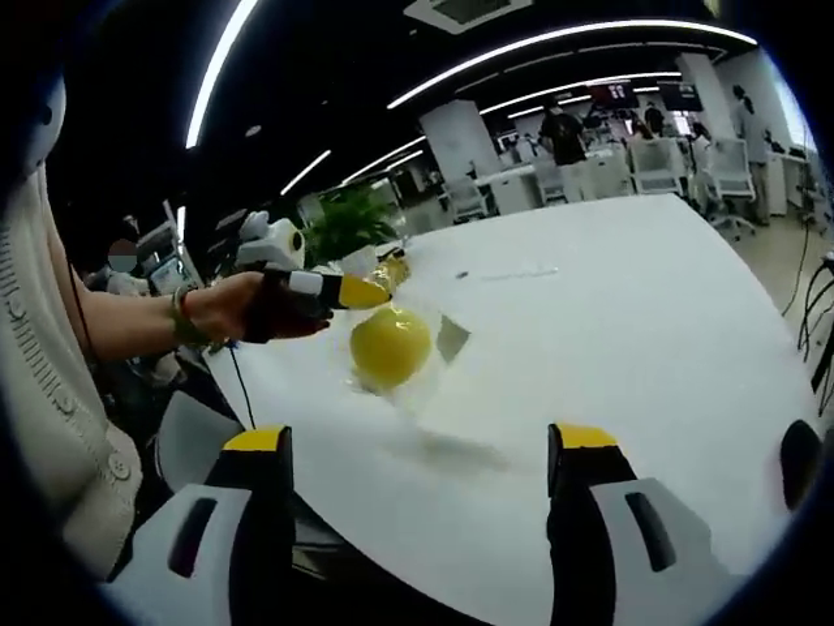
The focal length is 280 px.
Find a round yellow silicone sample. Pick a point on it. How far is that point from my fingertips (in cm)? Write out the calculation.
Where the fingertips would meet: pixel (442, 421), depth ≈ 12.8 cm
Round yellow silicone sample: pixel (390, 346), depth ≈ 26.2 cm
Forward = object depth − fingertip depth = 26.2 − 12.8 = 13.4 cm
Right of the fingertips ≈ -3.9 cm
Down from the fingertips ≈ -2.0 cm
Total distance = √(forward² + right² + down²) = √(13.4² + (-3.9)² + (-2.0)²) = 14.1 cm
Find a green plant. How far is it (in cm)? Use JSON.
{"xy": [349, 215], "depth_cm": 89.5}
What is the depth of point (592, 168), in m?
2.130
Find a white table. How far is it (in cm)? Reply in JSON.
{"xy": [626, 326], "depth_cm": 30.7}
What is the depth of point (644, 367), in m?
0.239
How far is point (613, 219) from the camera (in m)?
0.634
